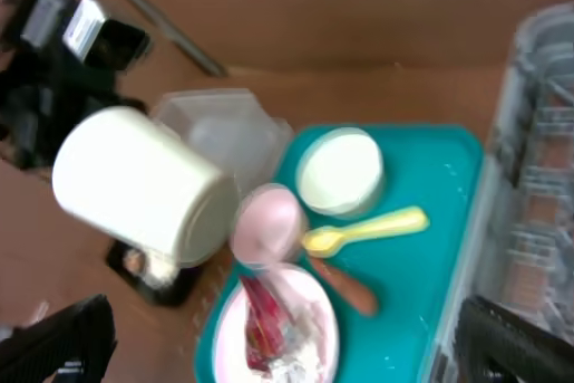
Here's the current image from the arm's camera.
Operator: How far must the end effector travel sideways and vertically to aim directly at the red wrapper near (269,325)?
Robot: left: 20mm and down: 261mm
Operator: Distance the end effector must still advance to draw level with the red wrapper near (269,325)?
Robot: ~245mm
